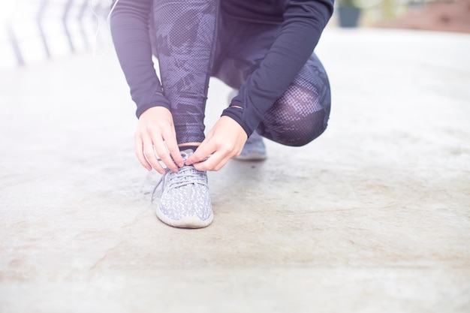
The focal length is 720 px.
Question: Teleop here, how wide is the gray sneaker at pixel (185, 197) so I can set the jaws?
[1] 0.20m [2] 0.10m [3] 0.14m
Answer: 2

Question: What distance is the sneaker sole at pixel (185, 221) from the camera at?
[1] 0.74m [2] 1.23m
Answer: 2

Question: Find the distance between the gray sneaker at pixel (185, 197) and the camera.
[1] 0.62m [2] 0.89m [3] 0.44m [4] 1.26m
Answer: 4

